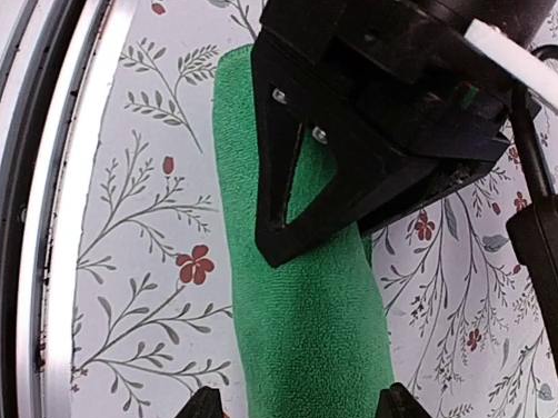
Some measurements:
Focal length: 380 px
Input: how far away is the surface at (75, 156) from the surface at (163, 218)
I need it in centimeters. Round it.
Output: 5 centimeters.
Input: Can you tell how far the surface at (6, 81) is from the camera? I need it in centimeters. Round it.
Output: 15 centimeters.
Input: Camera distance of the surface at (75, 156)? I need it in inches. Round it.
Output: 6 inches.
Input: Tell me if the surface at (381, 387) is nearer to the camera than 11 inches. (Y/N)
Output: Y.
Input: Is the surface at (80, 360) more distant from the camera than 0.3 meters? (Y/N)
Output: N.
